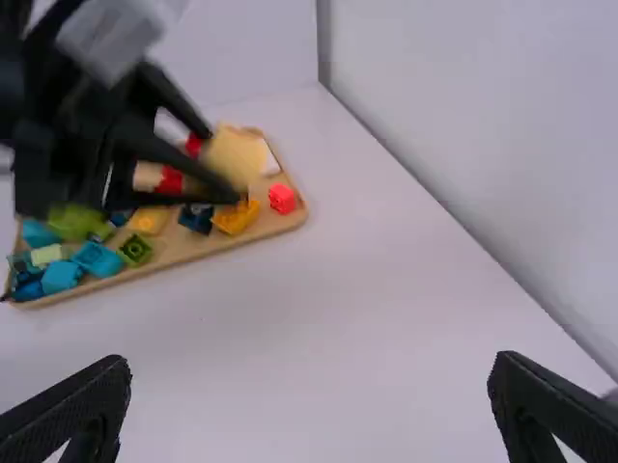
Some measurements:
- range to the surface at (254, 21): 692 millimeters
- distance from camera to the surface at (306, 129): 690 millimeters
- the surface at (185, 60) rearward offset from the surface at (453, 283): 249 millimeters
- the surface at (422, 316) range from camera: 411 millimeters
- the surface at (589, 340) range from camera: 394 millimeters
